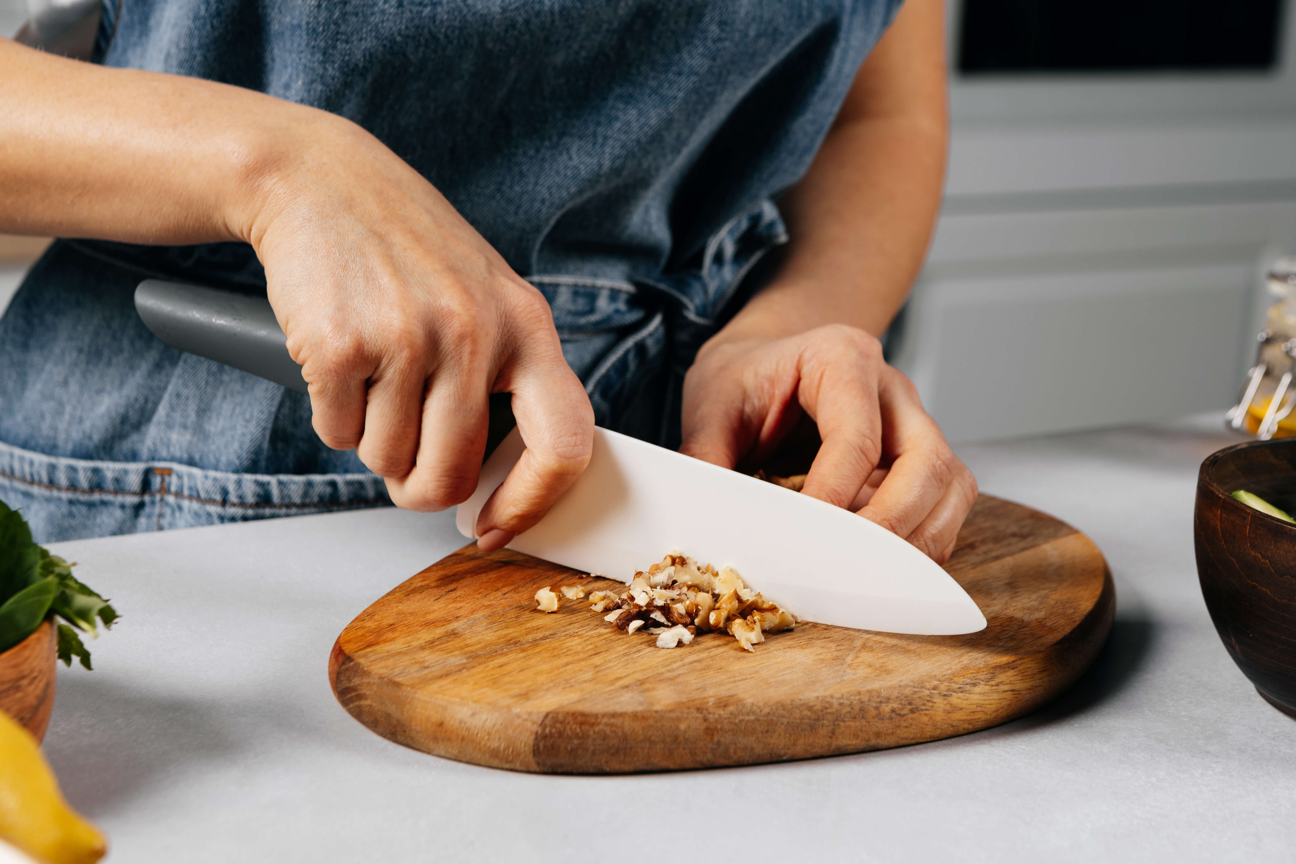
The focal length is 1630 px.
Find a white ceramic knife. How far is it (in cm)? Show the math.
Location: (640, 500)
Opposite edges: (135, 299), (984, 623)
Size in the image = √((984 − 135)² + (623 − 299)²) = 909 px
Physical size ≈ 28.5 cm
Depth = focal length × physical size / size in the image = 1630 × 28.5 / 909 = 51.1 cm
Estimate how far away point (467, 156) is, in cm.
63.2
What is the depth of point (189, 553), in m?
0.551
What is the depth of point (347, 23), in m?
0.580
